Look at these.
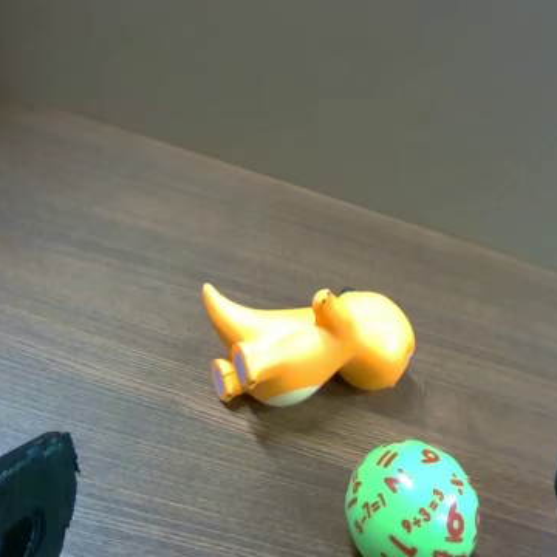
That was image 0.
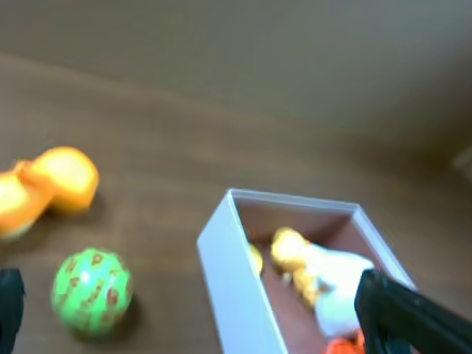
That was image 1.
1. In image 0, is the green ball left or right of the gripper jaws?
right
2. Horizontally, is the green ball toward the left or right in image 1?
left
